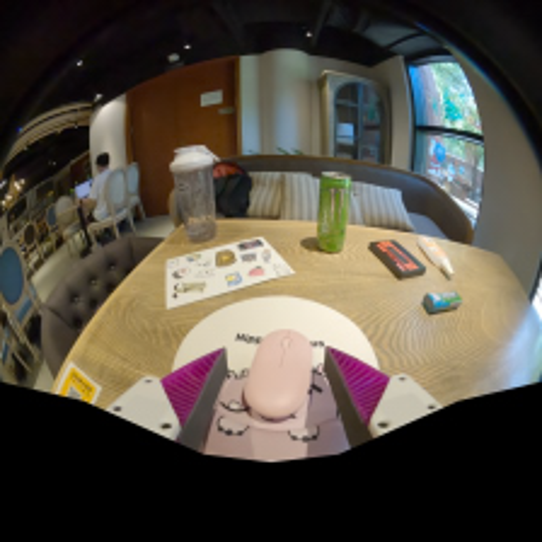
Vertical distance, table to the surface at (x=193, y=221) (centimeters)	5.4
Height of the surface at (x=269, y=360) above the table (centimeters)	2.8
